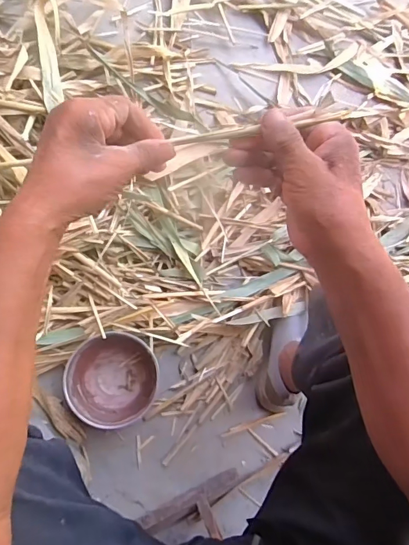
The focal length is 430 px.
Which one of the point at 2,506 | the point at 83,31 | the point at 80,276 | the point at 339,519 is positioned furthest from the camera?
the point at 83,31

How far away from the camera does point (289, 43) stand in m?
1.018

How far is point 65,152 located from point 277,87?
809mm

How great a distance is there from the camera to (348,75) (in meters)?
1.027

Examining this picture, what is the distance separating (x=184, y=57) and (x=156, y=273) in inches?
18.69

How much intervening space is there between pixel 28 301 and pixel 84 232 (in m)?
0.471

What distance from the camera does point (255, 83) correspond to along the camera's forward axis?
988mm

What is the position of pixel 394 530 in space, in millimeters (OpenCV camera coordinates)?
(175, 237, 394)

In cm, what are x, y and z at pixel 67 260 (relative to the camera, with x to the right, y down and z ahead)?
(-24.6, -2.2, 76.4)

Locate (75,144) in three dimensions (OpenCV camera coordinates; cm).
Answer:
(-9.3, -9.2, 30.7)

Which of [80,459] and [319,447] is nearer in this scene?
[319,447]

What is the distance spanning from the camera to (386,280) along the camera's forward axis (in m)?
0.315

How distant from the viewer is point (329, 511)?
0.420 m

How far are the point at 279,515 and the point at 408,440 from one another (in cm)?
21.7

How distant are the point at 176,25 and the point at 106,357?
2.347 ft

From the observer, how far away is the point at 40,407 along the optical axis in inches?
30.23

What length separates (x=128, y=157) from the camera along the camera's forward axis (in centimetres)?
33.1

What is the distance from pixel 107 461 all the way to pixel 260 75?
0.880m

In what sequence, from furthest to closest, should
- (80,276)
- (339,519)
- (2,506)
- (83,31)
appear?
(83,31)
(80,276)
(339,519)
(2,506)

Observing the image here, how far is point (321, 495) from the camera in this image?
0.426 metres

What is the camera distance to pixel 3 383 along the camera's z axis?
0.294 m

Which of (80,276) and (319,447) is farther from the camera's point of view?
(80,276)

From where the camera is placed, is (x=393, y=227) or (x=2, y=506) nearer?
(x=2, y=506)
